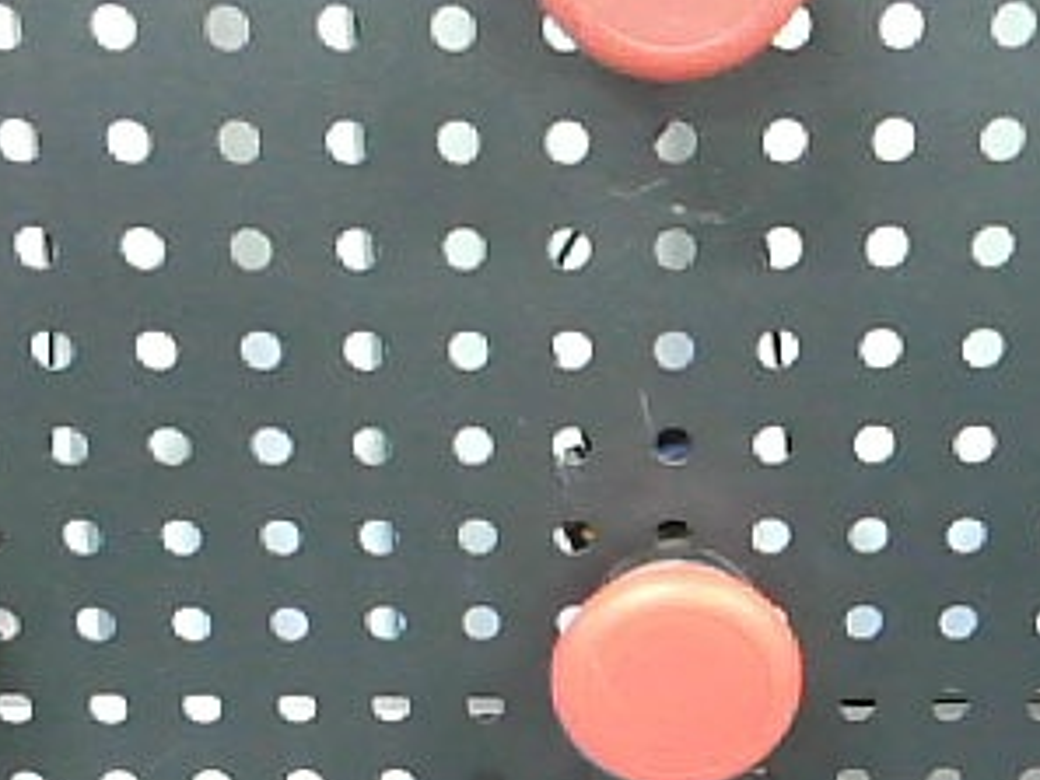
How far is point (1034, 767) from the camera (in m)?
0.29
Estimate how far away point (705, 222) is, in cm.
25.5
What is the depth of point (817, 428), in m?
0.27
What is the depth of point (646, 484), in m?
0.27
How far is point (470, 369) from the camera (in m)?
0.27
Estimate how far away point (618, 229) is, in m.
0.26
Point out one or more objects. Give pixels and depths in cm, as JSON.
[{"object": "black perforated pegboard panel", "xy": [190, 225], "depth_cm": 25.5}]
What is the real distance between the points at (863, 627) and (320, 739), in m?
0.09
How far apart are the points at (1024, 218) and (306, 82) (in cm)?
10.6
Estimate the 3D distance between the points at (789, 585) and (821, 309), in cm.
4.7
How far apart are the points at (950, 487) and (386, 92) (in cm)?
10.5
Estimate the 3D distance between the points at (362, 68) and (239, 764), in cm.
11.9
